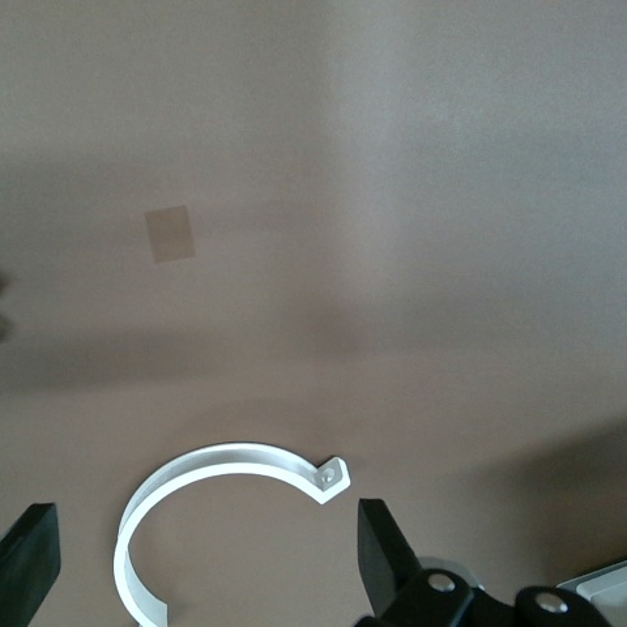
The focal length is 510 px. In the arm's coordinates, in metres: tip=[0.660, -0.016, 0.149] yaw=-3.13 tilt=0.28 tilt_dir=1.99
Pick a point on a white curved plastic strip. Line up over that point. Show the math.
White curved plastic strip: at (243, 457)
Where the gripper would land: (196, 335)
Offset right in the image ≈ 0.026 m
Offset up in the image ≈ -0.081 m
Image right, in the arm's axes = (cos(yaw), sin(yaw)) = (cos(-3.13), sin(-3.13)) = (-1.000, -0.012)
Image up, in the arm's axes = (-sin(yaw), cos(yaw)) = (0.012, -1.000)
Move = offset right × image right + offset up × image up = 0.026 × (-1.000, -0.012) + (-0.081) × (0.012, -1.000) = (-0.027, 0.081) m
Goal = tip + move = (0.660, -0.016) + (-0.027, 0.081) = (0.633, 0.065) m
Length of the move = √((-0.027)² + 0.081²) = 0.085 m
Lined up before moving (within 0.02 m)? 0.085 ≥ 0.02, so no
